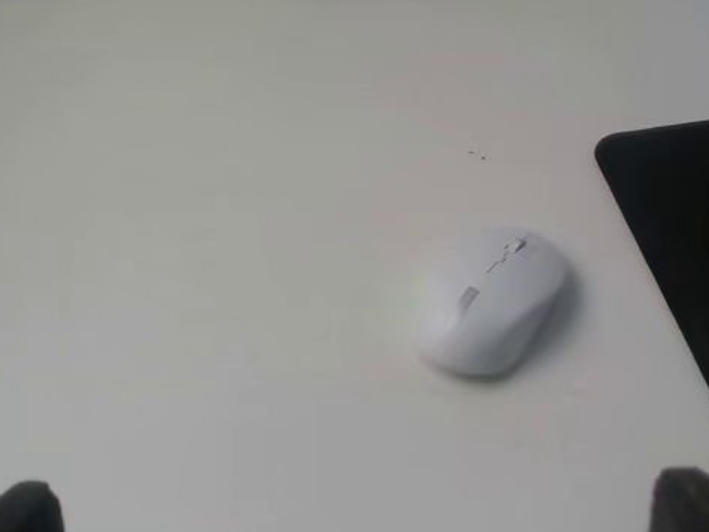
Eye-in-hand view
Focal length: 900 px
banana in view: No.
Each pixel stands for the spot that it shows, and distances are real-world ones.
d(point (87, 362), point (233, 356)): 74 mm.
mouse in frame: Yes.
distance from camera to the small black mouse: Not found.
